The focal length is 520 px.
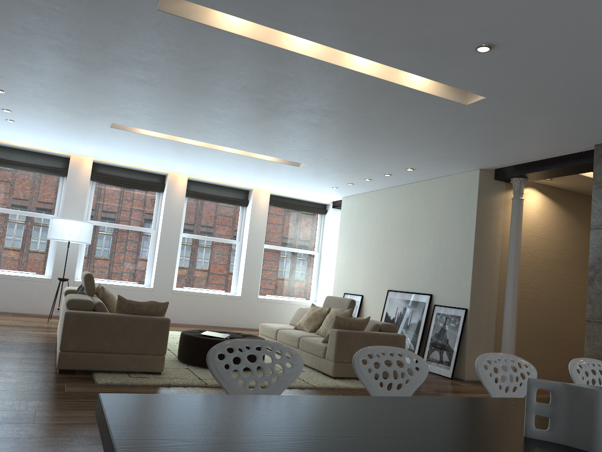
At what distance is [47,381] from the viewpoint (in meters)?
4.57

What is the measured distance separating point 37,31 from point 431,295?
621 cm

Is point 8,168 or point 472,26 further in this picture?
point 8,168

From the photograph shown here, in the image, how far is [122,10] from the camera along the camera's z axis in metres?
3.97

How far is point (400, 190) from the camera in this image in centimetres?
926

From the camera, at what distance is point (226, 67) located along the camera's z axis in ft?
15.9

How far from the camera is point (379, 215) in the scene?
32.0 ft

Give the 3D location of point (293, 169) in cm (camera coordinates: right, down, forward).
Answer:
(-13, -96, 895)

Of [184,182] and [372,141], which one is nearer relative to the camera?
[372,141]

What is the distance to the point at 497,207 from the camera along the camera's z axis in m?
7.62

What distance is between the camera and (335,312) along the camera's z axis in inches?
287

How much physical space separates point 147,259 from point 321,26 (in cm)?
784

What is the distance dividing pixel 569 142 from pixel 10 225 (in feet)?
30.4

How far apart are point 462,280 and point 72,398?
5.39 meters

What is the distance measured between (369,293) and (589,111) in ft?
18.0

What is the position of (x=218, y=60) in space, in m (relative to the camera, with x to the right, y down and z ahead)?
(-0.75, -1.49, 4.72)

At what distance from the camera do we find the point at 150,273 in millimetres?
10669

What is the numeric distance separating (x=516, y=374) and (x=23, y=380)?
3.99 metres

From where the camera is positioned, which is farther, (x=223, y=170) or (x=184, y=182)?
(x=184, y=182)

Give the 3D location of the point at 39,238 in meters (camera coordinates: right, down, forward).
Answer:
(-4.94, 0.23, 9.85)

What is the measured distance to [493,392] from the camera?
2.70 m

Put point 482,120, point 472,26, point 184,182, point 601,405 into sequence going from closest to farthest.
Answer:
point 601,405 < point 472,26 < point 482,120 < point 184,182

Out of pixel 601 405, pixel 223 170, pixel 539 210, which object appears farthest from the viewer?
pixel 223 170
